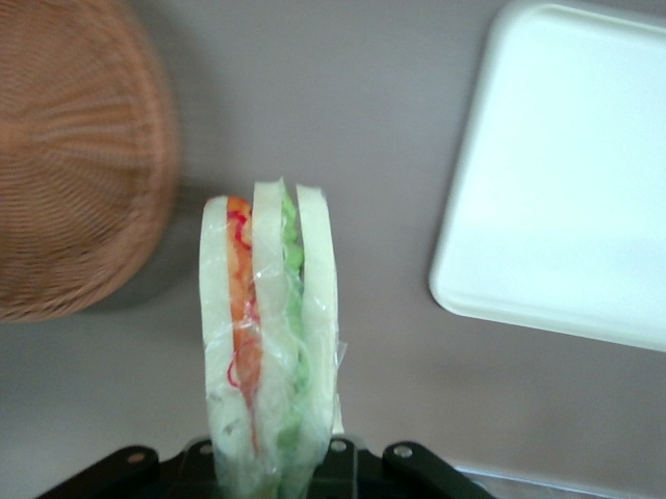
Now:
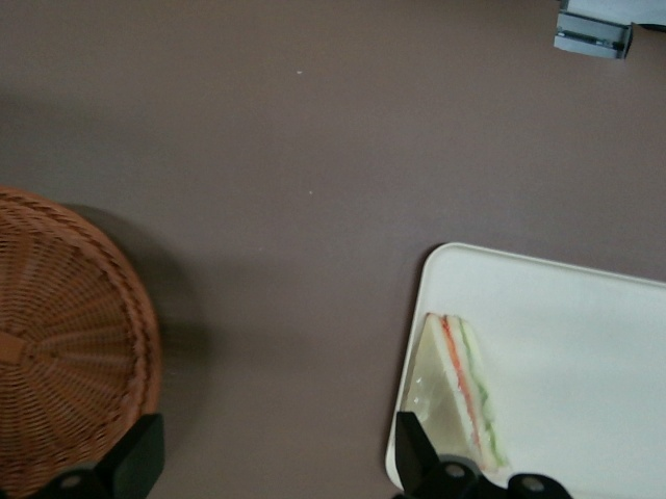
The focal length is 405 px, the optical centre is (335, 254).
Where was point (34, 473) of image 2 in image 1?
[52, 271]
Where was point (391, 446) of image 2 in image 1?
[433, 265]
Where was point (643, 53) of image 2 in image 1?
out of view
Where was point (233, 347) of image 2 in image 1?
[253, 146]
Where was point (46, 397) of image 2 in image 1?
[49, 194]
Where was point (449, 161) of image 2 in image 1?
out of view
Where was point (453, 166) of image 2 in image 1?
out of view
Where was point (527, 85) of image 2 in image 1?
out of view
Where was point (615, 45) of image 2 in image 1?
out of view
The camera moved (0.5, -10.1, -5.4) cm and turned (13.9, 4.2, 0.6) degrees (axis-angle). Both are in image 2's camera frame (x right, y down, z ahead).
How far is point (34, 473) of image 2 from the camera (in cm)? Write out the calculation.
Match in image 1: (52, 271)
Lens distortion: small
Corrected for the turn = (52, 271) rotated by (-13.9, -4.2, -0.6) degrees = (-8, 380)
Disparity in y = 380 - 473 = -93 px
Pixels from centre = 380 - 254 = 126 px
Depth = (focal length * move down - pixels from centre * move ahead) / disparity = (405 * (-10.1) - 126 * (-5.4)) / (-93) = (-4090.5 - (-680.4)) / (-93) = -3410.1 / (-93) = 36.7 cm
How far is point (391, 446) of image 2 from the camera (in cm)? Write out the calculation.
Match in image 1: (433, 265)
Lens distortion: small
Corrected for the turn = (433, 265) rotated by (-13.9, -4.2, -0.6) degrees = (406, 364)
Disparity in y = 364 - 446 = -82 px
Pixels from centre = 364 - 254 = 110 px
Depth = (focal length * move down - pixels from centre * move ahead) / disparity = (405 * (-10.1) - 110 * (-5.4)) / (-82) = (-4090.5 - (-594)) / (-82) = -3496.5 / (-82) = 42.6 cm
